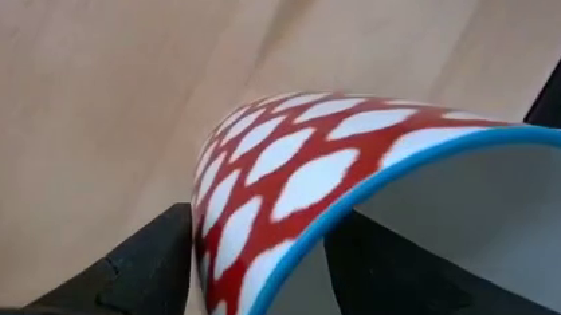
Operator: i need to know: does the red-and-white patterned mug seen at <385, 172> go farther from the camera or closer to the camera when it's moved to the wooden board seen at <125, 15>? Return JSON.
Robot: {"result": "farther"}
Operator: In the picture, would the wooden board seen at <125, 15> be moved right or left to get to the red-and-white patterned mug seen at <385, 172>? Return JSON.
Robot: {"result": "right"}
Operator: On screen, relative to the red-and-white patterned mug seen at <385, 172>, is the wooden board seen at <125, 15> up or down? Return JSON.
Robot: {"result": "up"}
